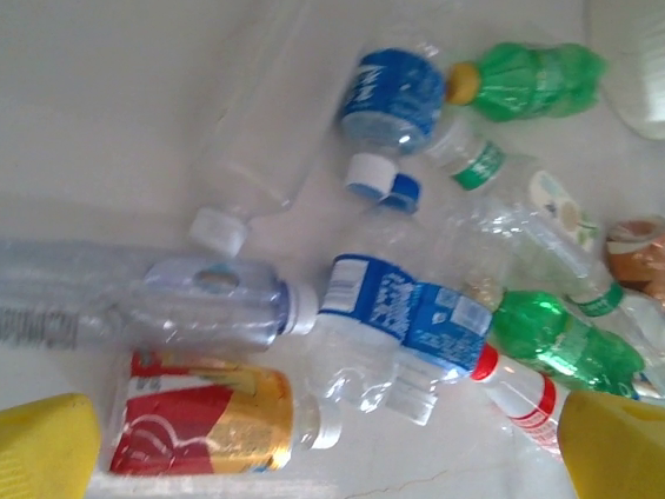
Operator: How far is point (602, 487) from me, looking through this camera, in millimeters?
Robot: 83 mm
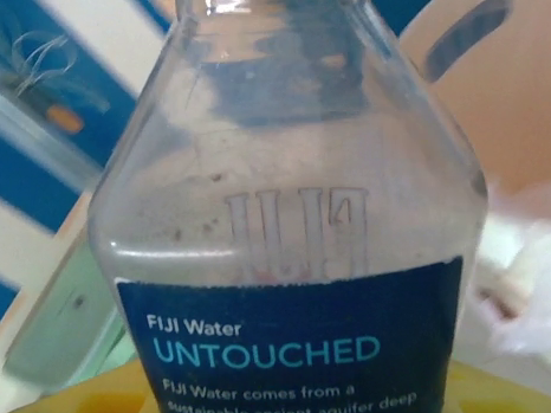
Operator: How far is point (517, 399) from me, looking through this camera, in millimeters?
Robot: 69 mm
